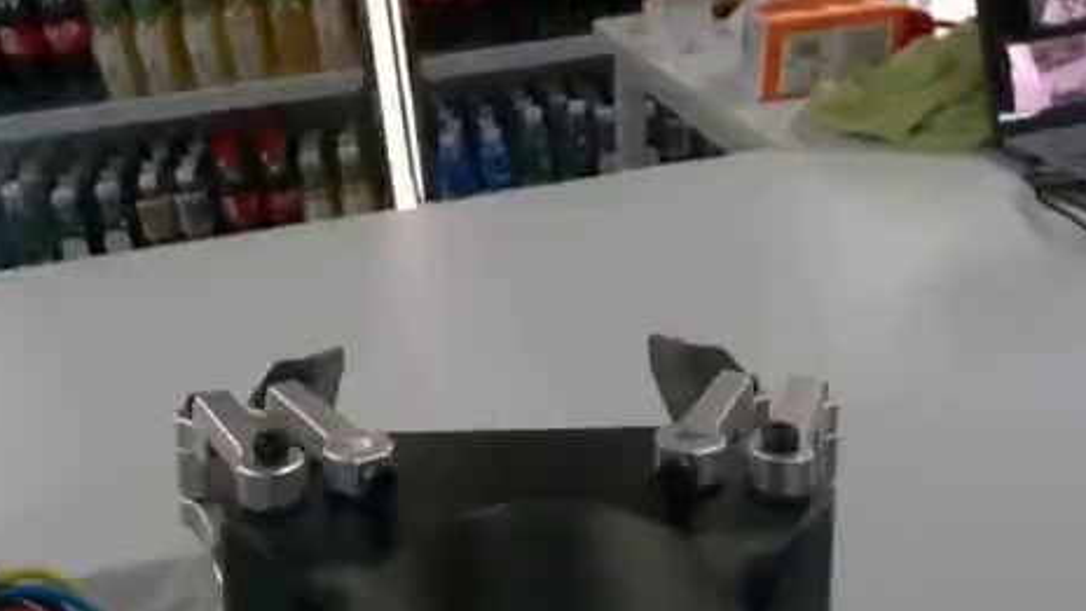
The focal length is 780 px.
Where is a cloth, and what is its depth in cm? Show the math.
Position in the image: (911, 101)
Edge pixels: (890, 60), (927, 151)
Span in pixels = √((927 − 890)² + (151 − 60)²) = 98 px
Real span ≈ 8.8 cm
Depth = focal length × real span ÷ span in pixels = 780 × 8.8 ÷ 98 = 70.0 cm
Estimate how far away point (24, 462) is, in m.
0.407
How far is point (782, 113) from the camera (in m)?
0.788
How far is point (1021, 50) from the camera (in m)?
0.644
